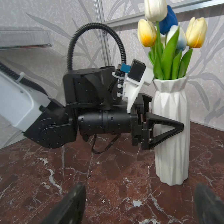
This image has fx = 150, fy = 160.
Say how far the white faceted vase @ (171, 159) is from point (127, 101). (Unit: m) 0.151 metres
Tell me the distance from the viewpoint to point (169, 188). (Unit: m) 0.329 metres
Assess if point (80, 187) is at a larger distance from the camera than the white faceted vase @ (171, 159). no
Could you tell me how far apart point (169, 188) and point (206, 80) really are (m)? 0.382 metres
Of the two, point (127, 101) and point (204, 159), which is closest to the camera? point (127, 101)
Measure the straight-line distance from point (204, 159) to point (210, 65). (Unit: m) 0.304 metres
